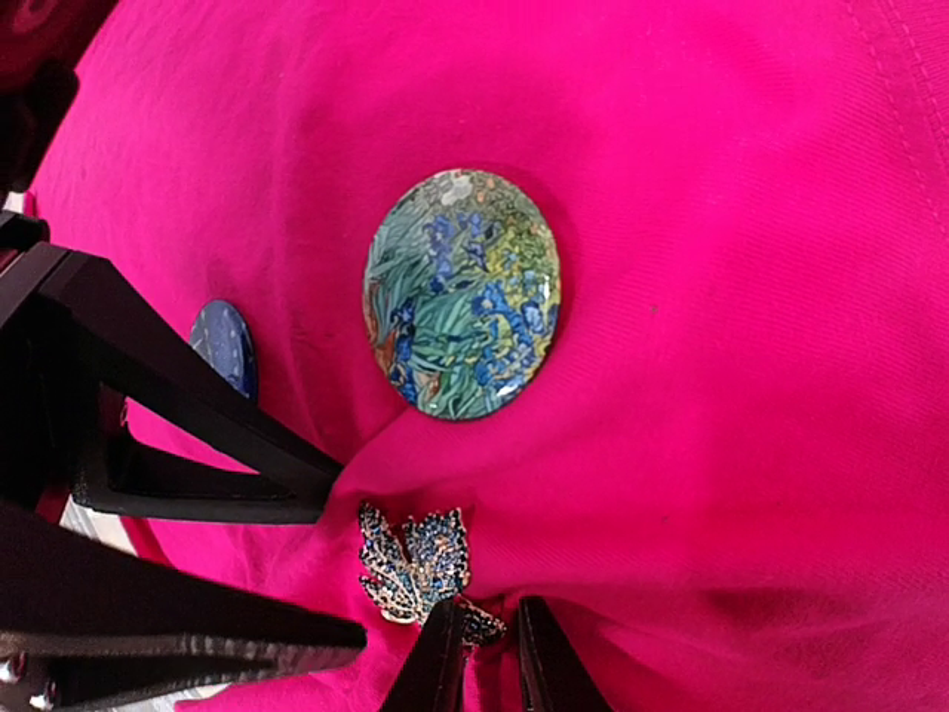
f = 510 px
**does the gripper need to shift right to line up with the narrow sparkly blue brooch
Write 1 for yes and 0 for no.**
0

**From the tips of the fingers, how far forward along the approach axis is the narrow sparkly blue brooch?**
1.1 cm.

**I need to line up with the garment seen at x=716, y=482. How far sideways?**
Right 3.7 cm.

